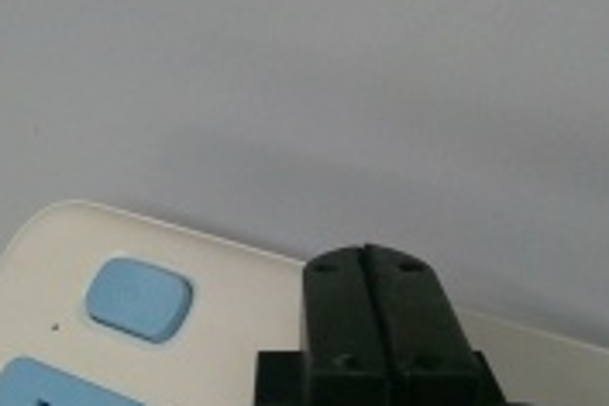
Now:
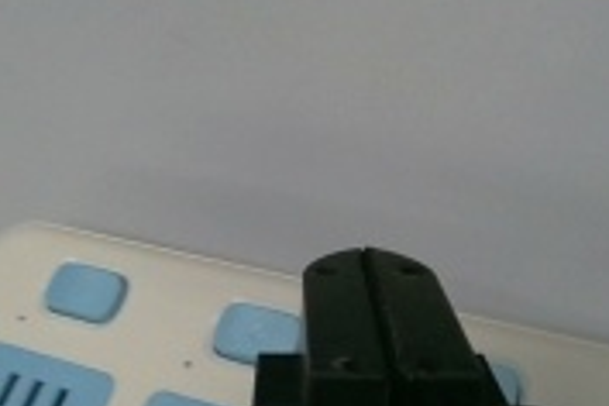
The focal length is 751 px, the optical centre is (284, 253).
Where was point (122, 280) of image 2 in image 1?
[186, 285]
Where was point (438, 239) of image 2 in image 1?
[595, 245]
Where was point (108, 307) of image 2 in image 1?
[167, 321]
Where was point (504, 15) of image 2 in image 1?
out of view
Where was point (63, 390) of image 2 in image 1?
out of view
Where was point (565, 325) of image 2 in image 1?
out of view
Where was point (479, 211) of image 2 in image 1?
out of view
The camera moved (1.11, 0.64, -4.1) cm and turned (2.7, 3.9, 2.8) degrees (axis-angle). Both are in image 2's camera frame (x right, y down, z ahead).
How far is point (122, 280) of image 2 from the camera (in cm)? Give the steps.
Match in image 1: (186, 285)
Lens distortion: small
With the camera's turn undone = (186, 285) rotated by (-2.7, -3.9, -2.8) degrees = (136, 327)
Disparity in y = 327 - 280 = 47 px
Pixels from centre = 327 - 253 = 74 px
Depth = (focal length * move down - pixels from centre * move ahead) / disparity = (751 * 0.64 - 74 * (-4.1)) / 47 = (480.64 - (-303.4)) / 47 = 784.04 / 47 = 16.7 cm
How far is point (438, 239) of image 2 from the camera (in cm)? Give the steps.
Match in image 1: (595, 245)
Lens distortion: small
With the camera's turn undone = (595, 245) rotated by (-2.7, -3.9, -2.8) degrees = (537, 267)
Disparity in x = 537 - 438 = 99 px
Pixels from centre = 537 - 284 = 253 px
Depth = (focal length * move right - pixels from centre * move ahead) / disparity = (751 * 1.11 - 253 * (-4.1)) / 99 = (833.61 - (-1037.3)) / 99 = 1870.91 / 99 = 18.9 cm
